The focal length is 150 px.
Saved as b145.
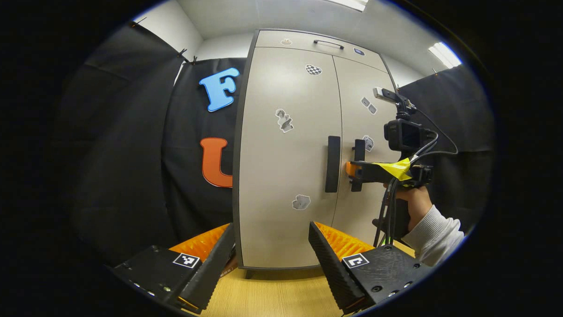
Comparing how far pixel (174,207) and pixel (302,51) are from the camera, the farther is pixel (174,207).
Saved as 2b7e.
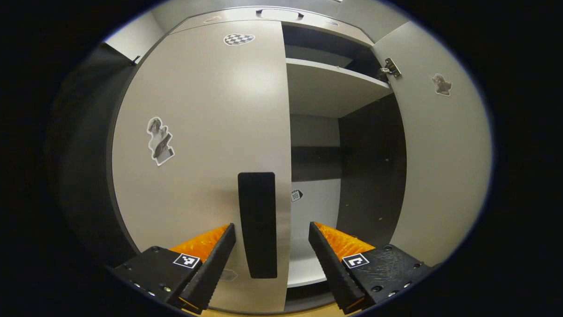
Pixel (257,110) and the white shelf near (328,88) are 196 millimetres apart.
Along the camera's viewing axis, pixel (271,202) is 111 millimetres out.
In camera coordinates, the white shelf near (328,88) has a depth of 259 millimetres.
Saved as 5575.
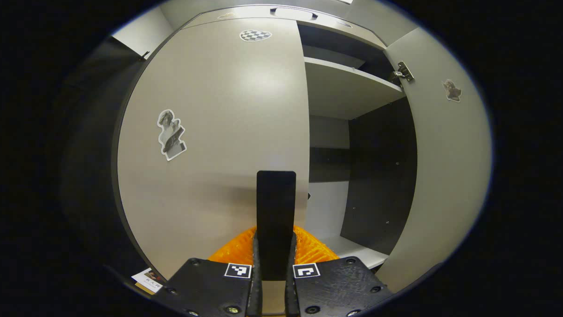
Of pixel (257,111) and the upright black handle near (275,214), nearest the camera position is the upright black handle near (275,214).
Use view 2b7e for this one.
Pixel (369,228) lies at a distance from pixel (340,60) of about 539 millimetres.
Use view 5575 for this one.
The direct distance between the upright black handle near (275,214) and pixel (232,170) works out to 62 millimetres.
